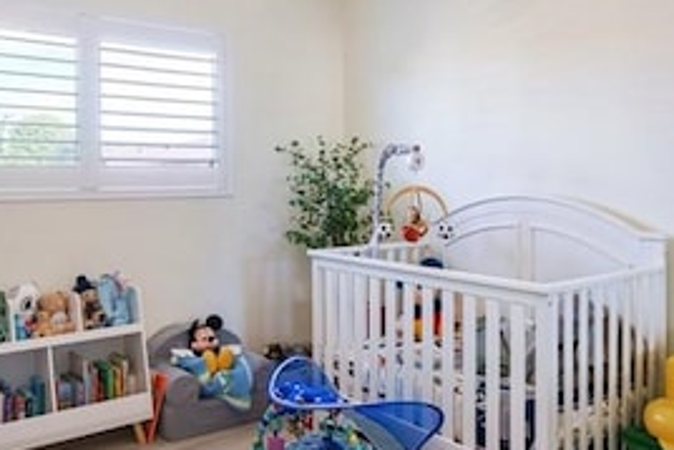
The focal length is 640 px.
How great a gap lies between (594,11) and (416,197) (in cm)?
148

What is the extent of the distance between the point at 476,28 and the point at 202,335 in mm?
2226

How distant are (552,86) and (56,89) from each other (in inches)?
96.8

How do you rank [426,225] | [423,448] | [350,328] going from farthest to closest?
[426,225] > [350,328] > [423,448]

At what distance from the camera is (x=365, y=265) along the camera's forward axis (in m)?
2.91

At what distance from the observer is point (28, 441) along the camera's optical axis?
299 centimetres

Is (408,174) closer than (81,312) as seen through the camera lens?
No

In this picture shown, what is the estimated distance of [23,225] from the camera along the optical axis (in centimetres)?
326

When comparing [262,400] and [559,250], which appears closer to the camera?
[559,250]

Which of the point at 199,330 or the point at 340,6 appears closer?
the point at 199,330

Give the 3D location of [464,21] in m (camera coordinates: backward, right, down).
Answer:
(-3.43, 0.72, -1.14)

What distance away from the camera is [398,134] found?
3922 millimetres

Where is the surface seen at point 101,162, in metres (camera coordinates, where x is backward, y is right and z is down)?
(-3.45, -1.21, -0.34)

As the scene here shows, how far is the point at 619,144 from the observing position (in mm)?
2718

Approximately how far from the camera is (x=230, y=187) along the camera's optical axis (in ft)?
12.7

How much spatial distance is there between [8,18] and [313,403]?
232 centimetres

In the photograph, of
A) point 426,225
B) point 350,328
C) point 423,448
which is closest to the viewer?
point 423,448

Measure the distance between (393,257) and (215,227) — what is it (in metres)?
1.08

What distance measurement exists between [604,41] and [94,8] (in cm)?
254

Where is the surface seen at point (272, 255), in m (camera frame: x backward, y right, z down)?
(-4.05, -0.38, 0.17)

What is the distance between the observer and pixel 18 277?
129 inches

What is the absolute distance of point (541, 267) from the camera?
3.04m

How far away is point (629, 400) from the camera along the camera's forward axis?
249 cm
